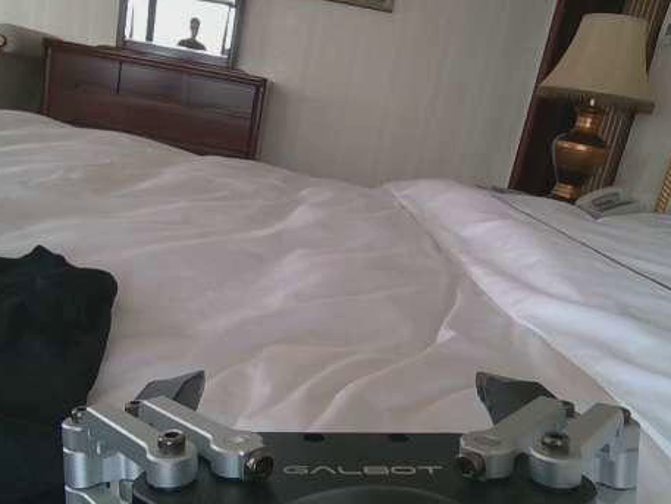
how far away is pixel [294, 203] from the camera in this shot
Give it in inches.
approximately 42.4in
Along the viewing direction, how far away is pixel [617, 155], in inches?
approximately 96.2in
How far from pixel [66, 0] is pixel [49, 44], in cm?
approximately 56.3cm
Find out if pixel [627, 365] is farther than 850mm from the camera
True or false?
false
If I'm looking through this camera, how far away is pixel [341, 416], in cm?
approximately 36.7cm
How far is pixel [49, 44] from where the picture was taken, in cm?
approximately 288.3cm
